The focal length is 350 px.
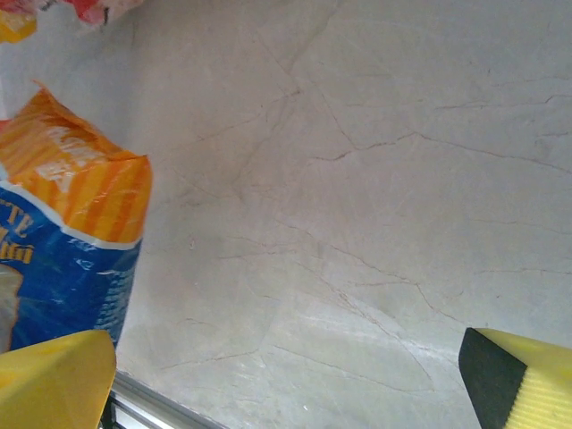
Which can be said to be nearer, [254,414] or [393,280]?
[393,280]

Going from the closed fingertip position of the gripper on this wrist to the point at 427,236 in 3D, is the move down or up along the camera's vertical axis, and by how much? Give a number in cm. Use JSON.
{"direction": "up", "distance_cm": 2.3}

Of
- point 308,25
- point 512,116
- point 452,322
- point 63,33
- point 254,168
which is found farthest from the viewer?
point 63,33

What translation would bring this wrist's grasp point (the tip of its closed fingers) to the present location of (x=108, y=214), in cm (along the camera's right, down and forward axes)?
(-8.8, -3.5, 8.3)

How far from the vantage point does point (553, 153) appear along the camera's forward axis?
0.531 feet

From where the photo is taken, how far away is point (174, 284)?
0.330 m

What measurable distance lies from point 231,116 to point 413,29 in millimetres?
139

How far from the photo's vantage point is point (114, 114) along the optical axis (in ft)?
1.171

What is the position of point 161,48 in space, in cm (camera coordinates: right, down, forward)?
(-10.6, -14.7, 30.7)

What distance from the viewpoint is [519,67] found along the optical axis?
16.6cm

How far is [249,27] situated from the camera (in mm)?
251

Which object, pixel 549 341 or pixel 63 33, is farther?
pixel 63 33

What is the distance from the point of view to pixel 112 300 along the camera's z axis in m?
0.205

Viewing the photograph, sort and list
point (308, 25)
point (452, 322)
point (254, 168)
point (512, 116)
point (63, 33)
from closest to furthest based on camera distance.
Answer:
point (512, 116) < point (452, 322) < point (308, 25) < point (254, 168) < point (63, 33)

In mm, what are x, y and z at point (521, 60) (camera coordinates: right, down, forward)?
(114, -74, 165)

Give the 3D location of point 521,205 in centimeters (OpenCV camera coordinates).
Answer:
(11.8, -0.5, 17.1)

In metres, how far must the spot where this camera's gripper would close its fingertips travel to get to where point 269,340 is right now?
0.189

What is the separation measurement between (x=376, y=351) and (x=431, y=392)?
37 millimetres

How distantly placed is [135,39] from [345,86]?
0.738 feet

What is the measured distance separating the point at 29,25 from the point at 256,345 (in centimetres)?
32.1

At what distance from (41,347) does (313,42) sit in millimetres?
216

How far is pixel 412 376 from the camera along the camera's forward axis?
210 mm

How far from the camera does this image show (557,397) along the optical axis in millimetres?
62

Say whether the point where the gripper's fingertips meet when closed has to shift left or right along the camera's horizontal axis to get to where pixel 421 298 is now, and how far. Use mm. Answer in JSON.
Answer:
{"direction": "right", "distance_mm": 79}

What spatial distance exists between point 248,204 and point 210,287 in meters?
0.086

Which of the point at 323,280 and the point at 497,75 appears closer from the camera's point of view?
the point at 497,75

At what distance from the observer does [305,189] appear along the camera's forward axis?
23.9cm
